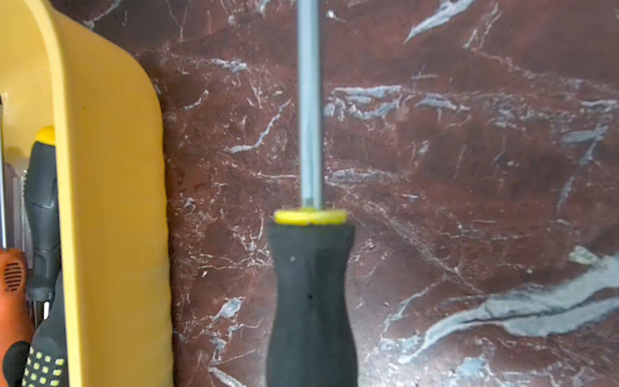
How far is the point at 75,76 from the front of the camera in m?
0.151

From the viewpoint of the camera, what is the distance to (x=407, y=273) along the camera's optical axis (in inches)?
6.35

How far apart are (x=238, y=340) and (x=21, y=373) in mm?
128

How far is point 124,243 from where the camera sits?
17.0 centimetres

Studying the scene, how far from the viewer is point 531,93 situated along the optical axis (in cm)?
14.8

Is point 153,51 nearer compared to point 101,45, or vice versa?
point 101,45

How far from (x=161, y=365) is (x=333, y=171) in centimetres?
12.2

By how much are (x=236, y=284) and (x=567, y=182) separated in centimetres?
14.5

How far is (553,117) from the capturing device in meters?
0.145

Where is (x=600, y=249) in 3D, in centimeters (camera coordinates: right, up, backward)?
(10.2, -1.9, -13.7)

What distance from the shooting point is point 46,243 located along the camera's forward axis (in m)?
0.215

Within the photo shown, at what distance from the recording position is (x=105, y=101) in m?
0.167

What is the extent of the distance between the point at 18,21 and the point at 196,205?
111 millimetres

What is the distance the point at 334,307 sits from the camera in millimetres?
79

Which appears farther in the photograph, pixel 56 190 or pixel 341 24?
pixel 56 190

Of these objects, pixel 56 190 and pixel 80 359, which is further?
pixel 56 190

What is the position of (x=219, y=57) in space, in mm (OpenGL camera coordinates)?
(-43, 59, -200)
